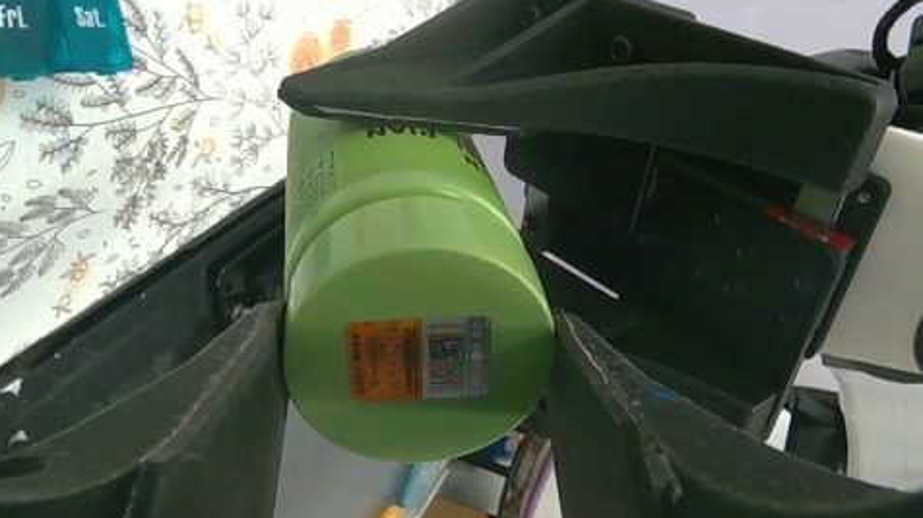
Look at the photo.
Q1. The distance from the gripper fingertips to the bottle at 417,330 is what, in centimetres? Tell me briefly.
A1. The distance separating the bottle at 417,330 from the fingertips is 1.8 cm.

